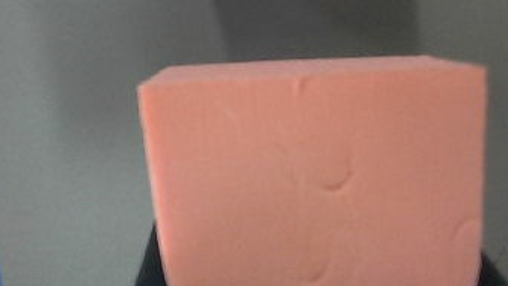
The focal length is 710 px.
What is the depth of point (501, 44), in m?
0.245
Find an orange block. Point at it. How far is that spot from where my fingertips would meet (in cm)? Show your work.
Where the fingertips would meet: pixel (310, 252), depth ≈ 15.9 cm
Orange block: pixel (315, 182), depth ≈ 12.4 cm
Forward = object depth - fingertip depth = 12.4 - 15.9 = -3.5 cm
Right of the fingertips ≈ -0.2 cm
Down from the fingertips ≈ -2.1 cm
Total distance = √(forward² + right² + down²) = √((-3.5)² + (-0.2)² + (-2.1)²) = 4.1 cm
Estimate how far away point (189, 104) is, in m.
0.122
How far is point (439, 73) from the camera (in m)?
0.122
